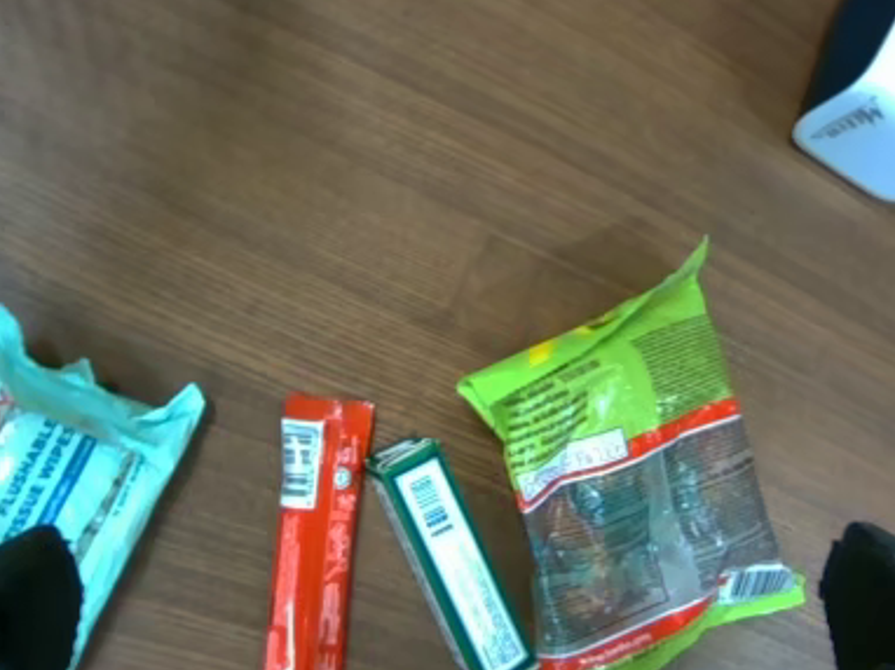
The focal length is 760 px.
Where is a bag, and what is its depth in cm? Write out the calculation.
Location: (607, 406)
Endpoints: (581, 325), (675, 654)
Apparent size = sqrt((675 - 581)**2 + (654 - 325)**2) = 342 px
Actual size ~ 14.4 cm
Depth = focal length * actual size / apparent size = 760 * 14.4 / 342 = 32.0 cm
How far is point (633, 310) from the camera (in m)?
0.314
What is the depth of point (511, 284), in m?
0.337
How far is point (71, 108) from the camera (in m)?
0.284
